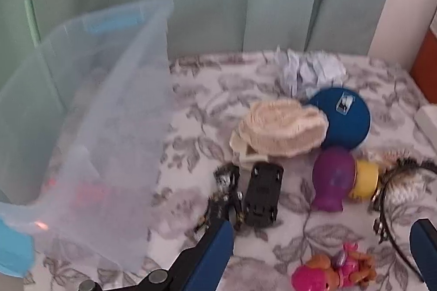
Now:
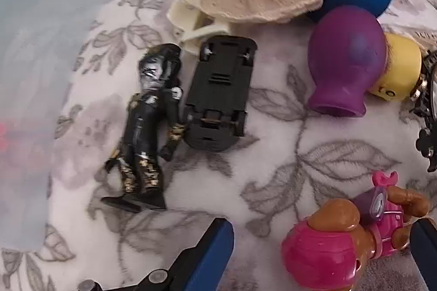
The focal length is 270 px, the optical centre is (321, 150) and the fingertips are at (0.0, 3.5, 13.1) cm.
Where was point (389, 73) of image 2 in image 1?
[357, 187]
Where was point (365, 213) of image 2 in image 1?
[334, 262]
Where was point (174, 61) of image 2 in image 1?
[236, 175]
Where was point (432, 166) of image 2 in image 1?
[381, 240]
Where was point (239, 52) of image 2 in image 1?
[273, 173]
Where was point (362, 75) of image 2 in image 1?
[339, 190]
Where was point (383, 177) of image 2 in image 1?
[349, 245]
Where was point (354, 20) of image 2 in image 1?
[337, 157]
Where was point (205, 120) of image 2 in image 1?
[255, 211]
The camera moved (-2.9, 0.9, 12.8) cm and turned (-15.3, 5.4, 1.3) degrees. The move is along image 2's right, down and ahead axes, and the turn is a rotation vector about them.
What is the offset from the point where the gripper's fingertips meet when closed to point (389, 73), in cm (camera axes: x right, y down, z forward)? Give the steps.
Same point in image 1: (357, 187)
Lens distortion: small
Without the rotation = (357, 187) rotated by (15.3, -5.4, -1.3) degrees = (331, 114)
Parallax in x = 331 - 389 = -58 px
Pixels from centre = 331 - 321 = 10 px
Depth = (focal length × move right - pixels from centre × move ahead) / parallax = (270 × (-2.9) - 10 × 12.8) / (-58) = (-783 - 128) / (-58) = -911 / (-58) = 15.7 cm
Right of the camera ≈ 4.2 cm
Down from the camera ≈ -4.7 cm
Offset = (right, down, depth) - fingertips = (4.2, -4.7, 15.7) - (0.0, 3.5, 13.1) = (4.2, -8.2, 2.6) cm
Between the fingers? no
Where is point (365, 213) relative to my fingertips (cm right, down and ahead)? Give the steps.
Same point in image 1: (334, 262)
Lens distortion: small
Without the rotation = (334, 262) rotated by (15.3, -5.4, -1.3) degrees = (310, 184)
Parallax in x = 310 - 365 = -55 px
Pixels from centre = 310 - 321 = -11 px
Depth = (focal length × move right - pixels from centre × move ahead) / parallax = (270 × (-2.9) - (-11) × 12.8) / (-55) = (-783 - (-140.8)) / (-55) = -642.2 / (-55) = 11.7 cm
Right of the camera = (x - centre x) × depth / focal length = (365 - 321) × 11.7 / 270 = 1.9 cm
Down from the camera = (y - centre y) × depth / focal length = (213 - 150) × 11.7 / 270 = 2.7 cm
Offset = (right, down, depth) - fingertips = (1.9, 2.7, 11.7) - (0.0, 3.5, 13.1) = (1.9, -0.8, -1.4) cm
Between the fingers? yes
